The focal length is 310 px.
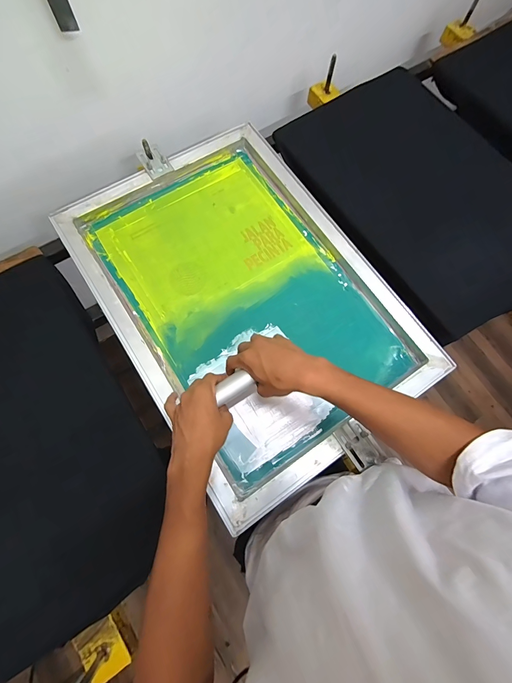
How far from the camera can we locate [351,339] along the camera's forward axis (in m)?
0.57

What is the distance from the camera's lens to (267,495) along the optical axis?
47.6 centimetres

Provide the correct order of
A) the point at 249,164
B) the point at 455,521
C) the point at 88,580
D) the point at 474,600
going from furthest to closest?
the point at 249,164, the point at 88,580, the point at 455,521, the point at 474,600

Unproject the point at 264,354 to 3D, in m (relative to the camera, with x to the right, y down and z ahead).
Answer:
(0.011, 0.017, 0.404)

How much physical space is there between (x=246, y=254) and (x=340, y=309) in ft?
0.71

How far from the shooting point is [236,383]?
45.5cm

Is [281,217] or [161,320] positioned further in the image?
[281,217]

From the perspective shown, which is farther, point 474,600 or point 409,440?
point 409,440

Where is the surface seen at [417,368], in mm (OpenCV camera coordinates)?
(296, 50, 566)

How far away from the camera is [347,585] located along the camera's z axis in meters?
0.25

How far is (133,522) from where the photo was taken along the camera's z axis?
55.4cm

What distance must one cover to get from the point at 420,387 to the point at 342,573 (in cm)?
36.6

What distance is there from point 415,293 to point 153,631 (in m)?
0.64

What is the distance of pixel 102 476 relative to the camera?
552 mm

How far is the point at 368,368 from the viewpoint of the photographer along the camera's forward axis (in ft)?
1.84

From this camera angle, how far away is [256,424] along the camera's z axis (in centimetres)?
52.5

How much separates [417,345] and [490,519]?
1.140 ft

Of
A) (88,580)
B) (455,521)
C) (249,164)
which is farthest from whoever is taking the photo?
(249,164)

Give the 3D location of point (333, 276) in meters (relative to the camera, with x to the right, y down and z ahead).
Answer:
(0.155, -0.129, 0.612)

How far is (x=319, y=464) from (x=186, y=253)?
460 millimetres

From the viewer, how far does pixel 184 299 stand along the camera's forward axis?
58.8cm

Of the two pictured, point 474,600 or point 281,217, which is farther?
point 281,217

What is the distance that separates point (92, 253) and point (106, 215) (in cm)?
9.6
